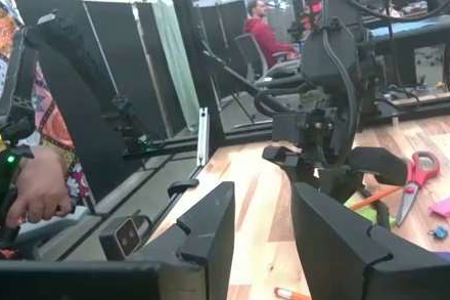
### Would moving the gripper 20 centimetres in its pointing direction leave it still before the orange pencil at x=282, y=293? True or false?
False

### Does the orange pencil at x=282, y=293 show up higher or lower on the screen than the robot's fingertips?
Lower

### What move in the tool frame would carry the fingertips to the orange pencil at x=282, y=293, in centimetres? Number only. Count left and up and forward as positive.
(-4, -21, 16)

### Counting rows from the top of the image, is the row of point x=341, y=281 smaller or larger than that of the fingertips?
Larger

